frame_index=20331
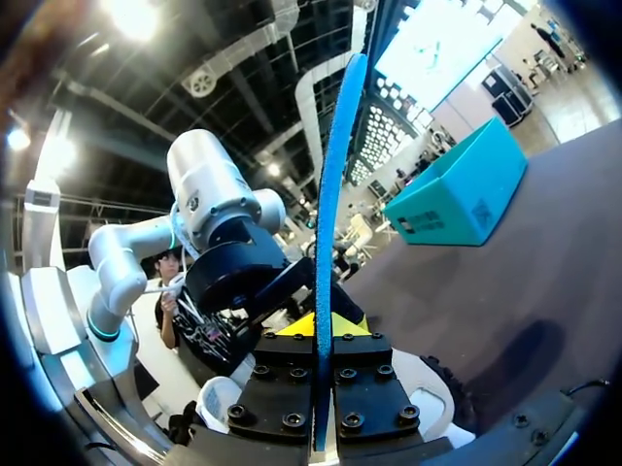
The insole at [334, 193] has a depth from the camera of 72 mm.
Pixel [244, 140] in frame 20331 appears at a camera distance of 5334 mm.
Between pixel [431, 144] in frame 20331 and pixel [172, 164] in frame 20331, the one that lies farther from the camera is pixel [431, 144] in frame 20331.
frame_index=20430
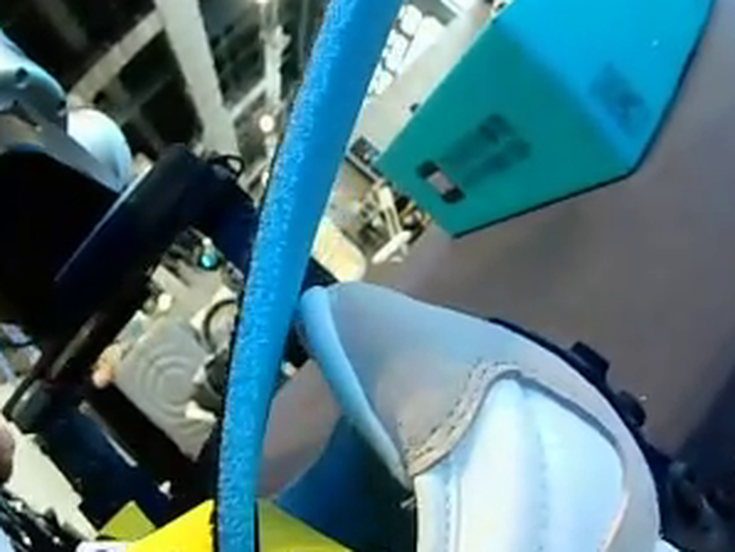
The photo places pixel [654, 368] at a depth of 184 mm.
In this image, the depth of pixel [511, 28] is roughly 315 mm.
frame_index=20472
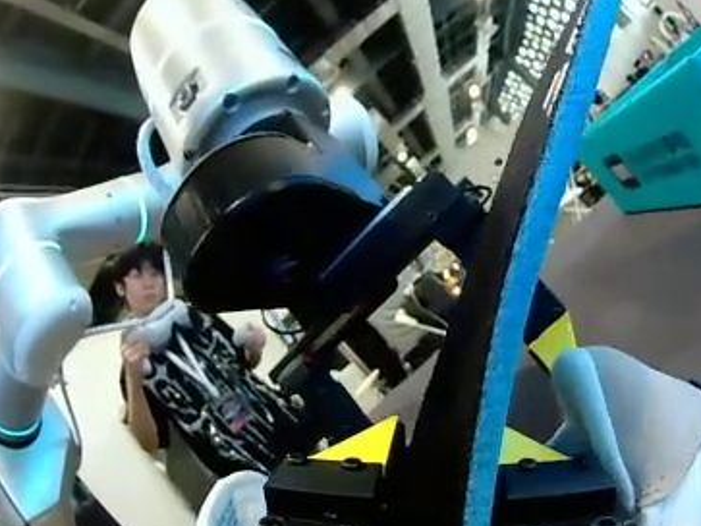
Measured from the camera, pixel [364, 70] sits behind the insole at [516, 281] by 6603 mm.
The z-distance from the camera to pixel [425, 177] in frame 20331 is 633 mm.
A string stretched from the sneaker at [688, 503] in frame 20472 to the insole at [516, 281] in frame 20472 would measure 65 mm.
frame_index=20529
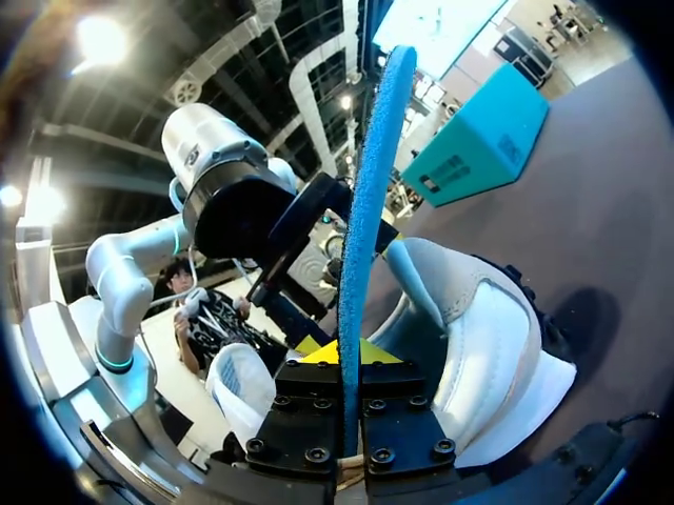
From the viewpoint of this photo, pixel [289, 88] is 4453 mm away.
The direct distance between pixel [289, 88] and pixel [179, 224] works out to 6120 mm.
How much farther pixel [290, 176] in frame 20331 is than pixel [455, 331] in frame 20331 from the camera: 7180 mm.
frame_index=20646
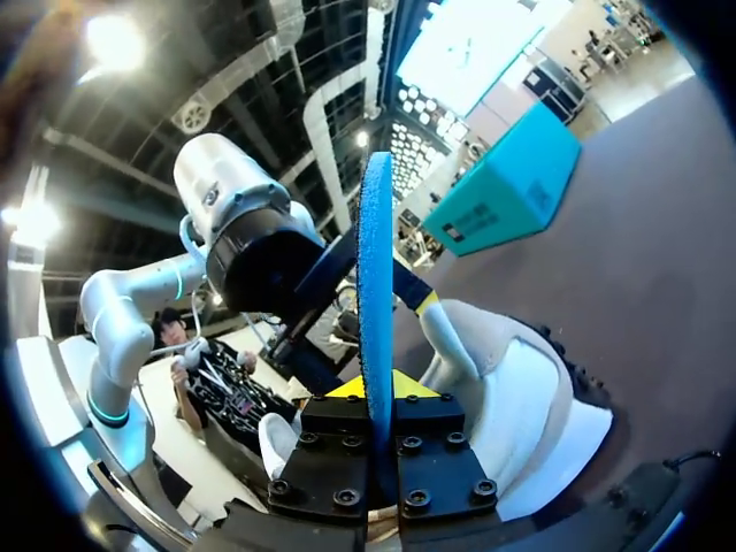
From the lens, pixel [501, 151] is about 300 mm away.
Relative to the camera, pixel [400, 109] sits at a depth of 5549 mm.
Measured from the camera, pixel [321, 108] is 4693 mm away.
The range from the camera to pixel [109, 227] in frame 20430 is 162 mm.
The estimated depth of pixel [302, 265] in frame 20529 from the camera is 3202 mm.
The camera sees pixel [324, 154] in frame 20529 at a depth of 6851 mm.
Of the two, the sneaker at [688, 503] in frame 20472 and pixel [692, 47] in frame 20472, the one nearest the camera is the sneaker at [688, 503] in frame 20472.
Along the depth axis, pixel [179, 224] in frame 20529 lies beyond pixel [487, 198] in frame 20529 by 96 mm.
